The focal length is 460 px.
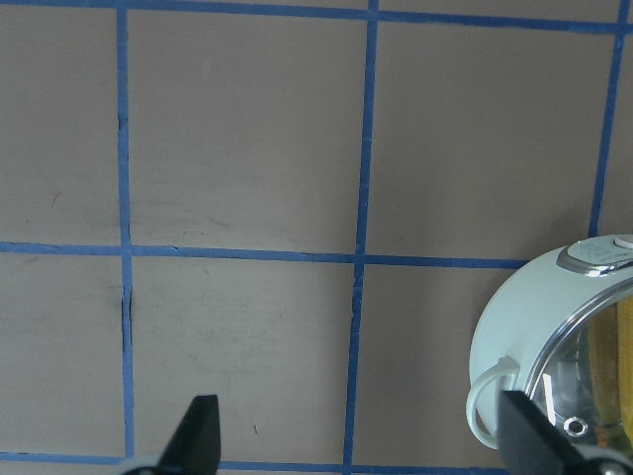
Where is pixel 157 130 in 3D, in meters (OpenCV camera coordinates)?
(-0.161, -0.105, 0.451)

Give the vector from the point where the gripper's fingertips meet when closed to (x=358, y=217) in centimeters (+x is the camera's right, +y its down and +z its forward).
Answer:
(2.7, -7.8, 30.7)

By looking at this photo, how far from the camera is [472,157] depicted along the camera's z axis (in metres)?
0.461

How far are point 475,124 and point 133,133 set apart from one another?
339 mm

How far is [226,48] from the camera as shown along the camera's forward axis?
44.1 cm

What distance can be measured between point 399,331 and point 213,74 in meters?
0.322

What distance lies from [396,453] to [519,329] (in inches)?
8.54

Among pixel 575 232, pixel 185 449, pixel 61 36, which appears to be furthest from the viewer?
pixel 575 232

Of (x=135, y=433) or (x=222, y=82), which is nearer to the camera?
(x=222, y=82)

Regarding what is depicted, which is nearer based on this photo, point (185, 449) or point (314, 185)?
point (185, 449)

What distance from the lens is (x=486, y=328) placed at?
1.453 feet

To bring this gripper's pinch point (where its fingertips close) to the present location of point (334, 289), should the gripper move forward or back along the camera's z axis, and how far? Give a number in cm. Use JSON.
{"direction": "forward", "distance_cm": 31.8}

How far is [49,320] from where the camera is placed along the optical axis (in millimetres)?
479

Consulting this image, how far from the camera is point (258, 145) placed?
0.455m

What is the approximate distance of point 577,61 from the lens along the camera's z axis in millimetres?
448

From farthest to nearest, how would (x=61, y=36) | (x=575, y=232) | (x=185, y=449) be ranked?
(x=575, y=232), (x=61, y=36), (x=185, y=449)

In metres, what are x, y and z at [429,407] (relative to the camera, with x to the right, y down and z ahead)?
(0.119, 0.186, 0.500)

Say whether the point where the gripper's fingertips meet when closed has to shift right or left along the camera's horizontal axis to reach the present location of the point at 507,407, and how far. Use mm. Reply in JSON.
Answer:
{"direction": "right", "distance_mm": 44}

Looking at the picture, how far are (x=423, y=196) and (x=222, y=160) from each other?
206mm

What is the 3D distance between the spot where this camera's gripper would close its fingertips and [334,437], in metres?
0.380

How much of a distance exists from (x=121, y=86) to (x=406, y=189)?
0.298m

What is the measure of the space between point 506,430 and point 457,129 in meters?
0.367

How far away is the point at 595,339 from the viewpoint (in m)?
0.431

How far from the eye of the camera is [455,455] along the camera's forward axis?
1.670 feet

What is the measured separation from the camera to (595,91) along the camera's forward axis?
1.484ft

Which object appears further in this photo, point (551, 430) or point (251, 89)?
point (251, 89)

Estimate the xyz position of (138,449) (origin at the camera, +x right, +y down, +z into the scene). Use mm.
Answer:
(-200, 235, 502)
